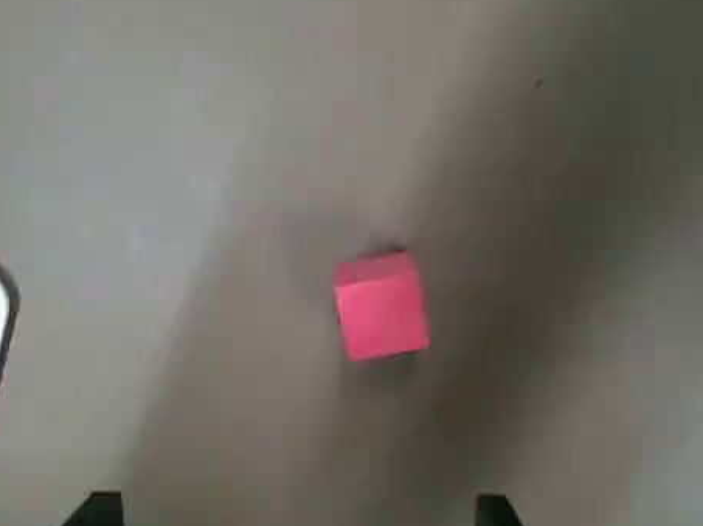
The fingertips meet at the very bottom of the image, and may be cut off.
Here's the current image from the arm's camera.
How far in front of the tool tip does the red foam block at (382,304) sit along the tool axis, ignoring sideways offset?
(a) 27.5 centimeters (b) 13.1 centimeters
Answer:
a
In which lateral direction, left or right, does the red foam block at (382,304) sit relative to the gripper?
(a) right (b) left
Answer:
a
